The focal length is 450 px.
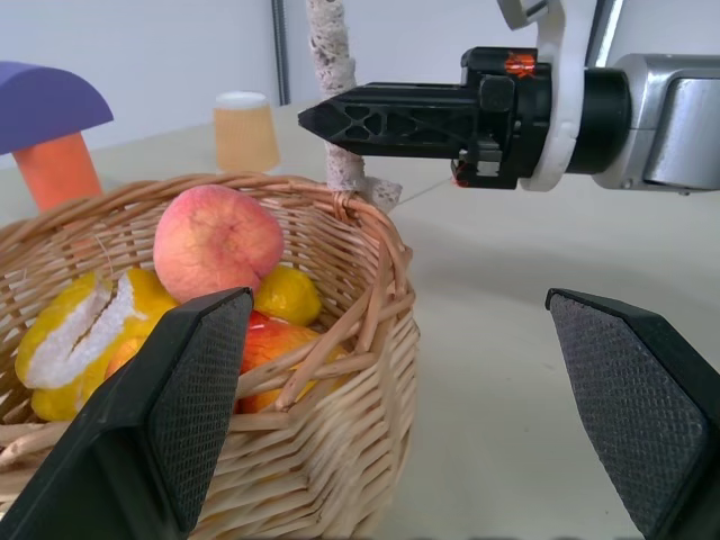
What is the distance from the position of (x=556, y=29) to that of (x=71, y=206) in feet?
0.801

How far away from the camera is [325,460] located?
13.0cm

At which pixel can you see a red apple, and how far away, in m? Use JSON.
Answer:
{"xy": [266, 343], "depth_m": 0.201}

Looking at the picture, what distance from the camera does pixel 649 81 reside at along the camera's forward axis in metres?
0.167

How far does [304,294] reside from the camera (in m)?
0.256

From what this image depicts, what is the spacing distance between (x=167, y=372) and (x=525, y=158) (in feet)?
0.547

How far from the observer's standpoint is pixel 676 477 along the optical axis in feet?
0.204

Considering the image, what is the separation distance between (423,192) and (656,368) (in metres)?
0.420

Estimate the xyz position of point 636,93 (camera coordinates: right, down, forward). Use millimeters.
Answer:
(108, -70, 173)

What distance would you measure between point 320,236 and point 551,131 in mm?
134

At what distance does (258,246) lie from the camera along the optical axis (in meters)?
0.219

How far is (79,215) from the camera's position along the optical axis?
23.5 centimetres

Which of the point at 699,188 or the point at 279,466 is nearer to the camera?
the point at 279,466

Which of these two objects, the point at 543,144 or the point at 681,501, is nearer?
the point at 681,501

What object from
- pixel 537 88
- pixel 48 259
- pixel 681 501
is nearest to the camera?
pixel 681 501

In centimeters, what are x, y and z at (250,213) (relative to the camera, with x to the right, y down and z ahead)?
(-5.4, -2.9, 21.8)

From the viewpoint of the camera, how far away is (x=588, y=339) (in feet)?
0.285

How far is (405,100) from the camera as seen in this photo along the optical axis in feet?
0.582
